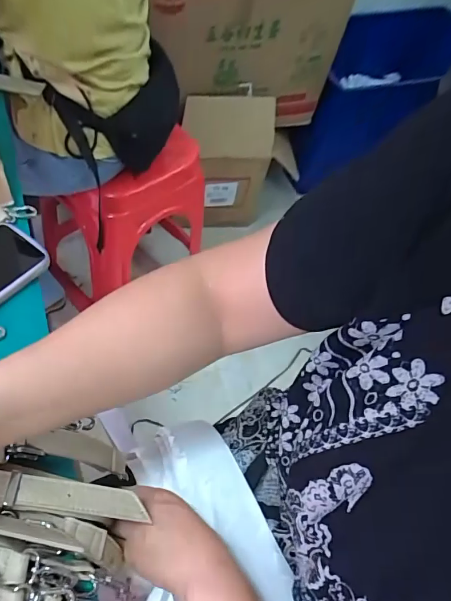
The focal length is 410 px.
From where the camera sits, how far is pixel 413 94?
1.675m

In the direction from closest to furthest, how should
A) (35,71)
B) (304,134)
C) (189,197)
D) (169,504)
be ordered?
(169,504)
(35,71)
(189,197)
(304,134)

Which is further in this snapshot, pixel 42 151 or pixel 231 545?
pixel 42 151

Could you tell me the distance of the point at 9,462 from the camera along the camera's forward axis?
0.286m

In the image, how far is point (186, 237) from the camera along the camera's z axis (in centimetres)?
140.1

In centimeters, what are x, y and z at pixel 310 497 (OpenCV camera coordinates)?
(5.1, 12.0, 24.0)

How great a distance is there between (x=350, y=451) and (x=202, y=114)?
1371mm

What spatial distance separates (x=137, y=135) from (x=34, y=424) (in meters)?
0.738

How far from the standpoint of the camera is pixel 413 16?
2110 mm

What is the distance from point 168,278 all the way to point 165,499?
19.0cm

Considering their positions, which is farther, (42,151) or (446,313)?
(42,151)

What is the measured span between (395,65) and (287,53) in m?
0.981

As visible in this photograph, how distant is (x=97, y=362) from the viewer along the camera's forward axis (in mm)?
275

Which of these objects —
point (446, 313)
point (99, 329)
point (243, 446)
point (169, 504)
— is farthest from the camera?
point (243, 446)

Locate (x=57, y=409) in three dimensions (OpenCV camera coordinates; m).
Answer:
(-0.115, 0.074, 0.257)

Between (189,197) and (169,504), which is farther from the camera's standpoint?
(189,197)

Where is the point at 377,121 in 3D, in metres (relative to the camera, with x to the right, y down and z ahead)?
(0.470, -0.547, 1.686)

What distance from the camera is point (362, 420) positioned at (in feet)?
0.746

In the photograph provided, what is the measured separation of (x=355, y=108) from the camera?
1635 millimetres

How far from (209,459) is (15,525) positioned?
22.2 centimetres

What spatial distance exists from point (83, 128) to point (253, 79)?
77.5 centimetres

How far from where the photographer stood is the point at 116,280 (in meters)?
1.055

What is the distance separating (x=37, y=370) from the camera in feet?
0.806
